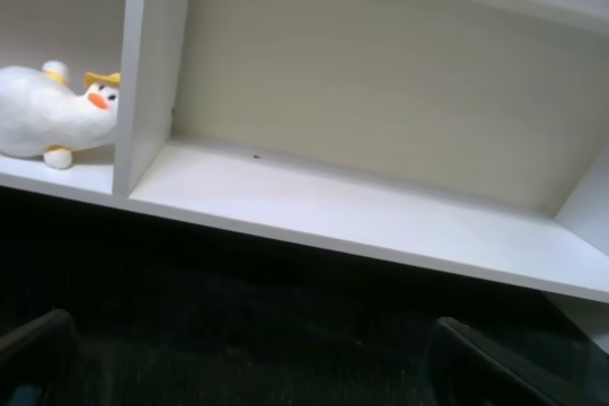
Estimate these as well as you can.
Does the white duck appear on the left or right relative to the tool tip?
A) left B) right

A

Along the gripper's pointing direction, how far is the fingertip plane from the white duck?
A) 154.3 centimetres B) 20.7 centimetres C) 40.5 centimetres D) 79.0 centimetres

B

